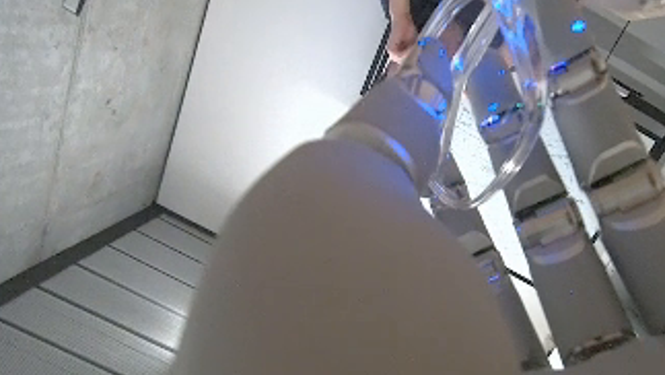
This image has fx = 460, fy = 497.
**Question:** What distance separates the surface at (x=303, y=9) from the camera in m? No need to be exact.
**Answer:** 2.3 m.

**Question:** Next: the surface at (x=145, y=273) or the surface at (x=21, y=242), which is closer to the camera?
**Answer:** The surface at (x=21, y=242).

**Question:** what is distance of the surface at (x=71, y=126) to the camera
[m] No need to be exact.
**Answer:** 1.9 m.

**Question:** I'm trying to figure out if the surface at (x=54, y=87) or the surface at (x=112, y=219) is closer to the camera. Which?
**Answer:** The surface at (x=54, y=87).

